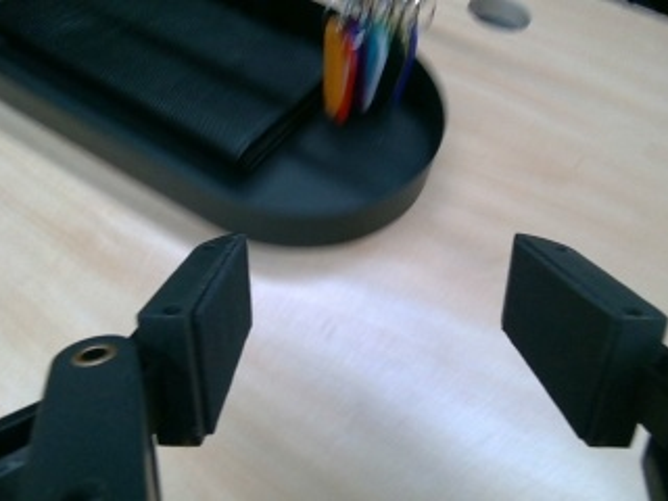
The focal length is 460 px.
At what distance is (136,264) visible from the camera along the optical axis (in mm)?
206

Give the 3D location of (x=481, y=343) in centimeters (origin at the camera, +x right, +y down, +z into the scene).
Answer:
(6.6, 4.1, 20.0)

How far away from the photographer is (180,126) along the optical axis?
0.756ft

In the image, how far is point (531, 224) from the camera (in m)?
0.240

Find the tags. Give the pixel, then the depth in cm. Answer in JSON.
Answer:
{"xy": [364, 57], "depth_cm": 23.8}

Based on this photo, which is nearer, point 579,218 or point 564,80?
point 579,218

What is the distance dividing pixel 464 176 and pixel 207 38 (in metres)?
0.170

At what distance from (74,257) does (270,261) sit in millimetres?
87

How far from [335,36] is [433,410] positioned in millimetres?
185

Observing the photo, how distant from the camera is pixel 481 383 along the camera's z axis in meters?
0.191

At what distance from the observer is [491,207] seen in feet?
0.799

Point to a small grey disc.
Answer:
(499, 11)

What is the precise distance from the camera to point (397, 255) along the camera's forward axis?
221mm

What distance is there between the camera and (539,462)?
17.5 centimetres

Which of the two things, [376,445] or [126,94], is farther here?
[126,94]

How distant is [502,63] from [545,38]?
0.186 ft

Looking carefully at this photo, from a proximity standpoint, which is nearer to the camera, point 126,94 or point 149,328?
point 149,328

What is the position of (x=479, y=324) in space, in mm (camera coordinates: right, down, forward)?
(66, 34, 205)

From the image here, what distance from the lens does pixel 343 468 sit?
168 mm

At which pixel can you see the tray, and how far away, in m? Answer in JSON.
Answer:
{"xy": [337, 213], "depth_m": 0.196}
